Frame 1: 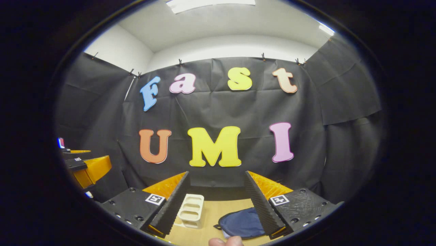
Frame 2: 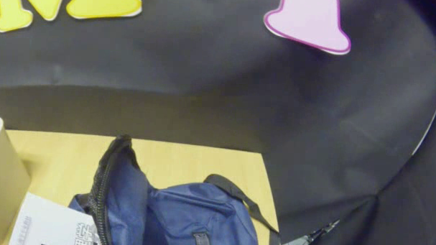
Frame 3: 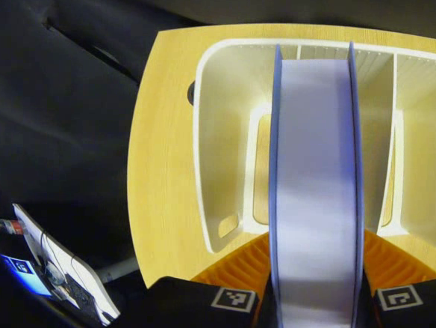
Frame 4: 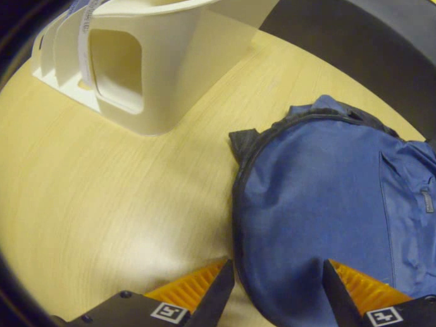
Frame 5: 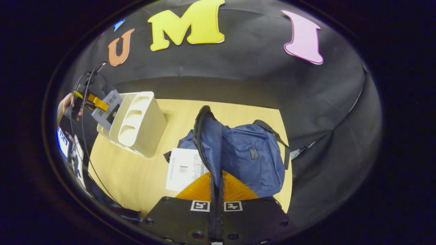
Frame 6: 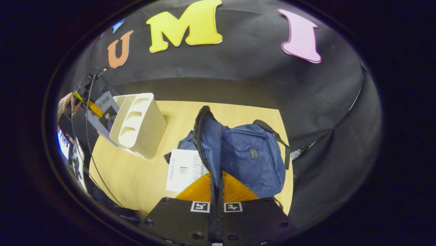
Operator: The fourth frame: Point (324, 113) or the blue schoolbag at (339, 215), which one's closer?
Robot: The blue schoolbag at (339, 215).
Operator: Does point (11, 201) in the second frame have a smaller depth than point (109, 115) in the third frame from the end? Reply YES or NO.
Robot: NO.
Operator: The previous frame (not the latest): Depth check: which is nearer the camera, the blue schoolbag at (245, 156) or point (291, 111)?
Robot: The blue schoolbag at (245, 156).
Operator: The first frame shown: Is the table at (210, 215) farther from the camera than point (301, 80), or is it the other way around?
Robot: Point (301, 80).
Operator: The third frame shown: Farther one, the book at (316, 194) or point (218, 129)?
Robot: Point (218, 129).
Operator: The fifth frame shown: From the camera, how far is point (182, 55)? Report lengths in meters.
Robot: Approx. 0.351m.
